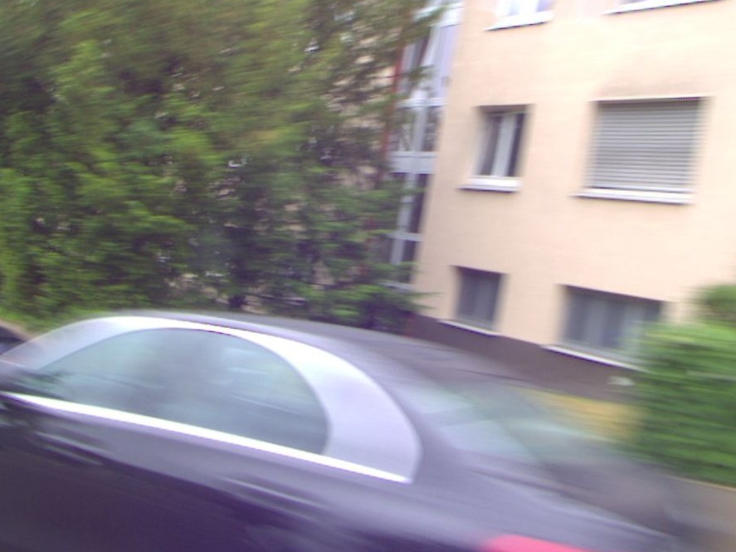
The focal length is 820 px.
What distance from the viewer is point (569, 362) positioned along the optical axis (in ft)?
40.7

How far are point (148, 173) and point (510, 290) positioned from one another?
624 centimetres

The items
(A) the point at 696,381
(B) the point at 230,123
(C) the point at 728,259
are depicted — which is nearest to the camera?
(A) the point at 696,381

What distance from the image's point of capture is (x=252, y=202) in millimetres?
10426

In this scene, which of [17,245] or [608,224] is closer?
[17,245]

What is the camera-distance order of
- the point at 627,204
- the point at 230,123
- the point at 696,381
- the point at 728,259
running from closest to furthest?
the point at 696,381
the point at 230,123
the point at 728,259
the point at 627,204

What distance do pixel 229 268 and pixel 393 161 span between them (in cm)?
585

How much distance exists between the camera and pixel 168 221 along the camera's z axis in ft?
32.2

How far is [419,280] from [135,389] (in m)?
12.1

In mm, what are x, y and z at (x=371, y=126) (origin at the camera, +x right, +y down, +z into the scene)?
(67, -2380, 13688)

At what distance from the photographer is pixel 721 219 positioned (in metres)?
10.8

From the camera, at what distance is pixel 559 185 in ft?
42.6

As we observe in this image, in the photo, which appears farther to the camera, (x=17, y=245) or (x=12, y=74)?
(x=17, y=245)

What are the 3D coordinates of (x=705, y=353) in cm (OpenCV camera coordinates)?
(231, 51, 554)

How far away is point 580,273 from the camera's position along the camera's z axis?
1247 cm

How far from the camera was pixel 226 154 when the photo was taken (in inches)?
406

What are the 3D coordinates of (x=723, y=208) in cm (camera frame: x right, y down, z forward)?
(473, -86, 1086)

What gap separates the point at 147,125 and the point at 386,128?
472 centimetres

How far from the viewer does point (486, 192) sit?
1416cm

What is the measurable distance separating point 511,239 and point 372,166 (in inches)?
102

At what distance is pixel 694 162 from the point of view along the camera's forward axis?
37.7 feet

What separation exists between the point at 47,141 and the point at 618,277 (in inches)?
317
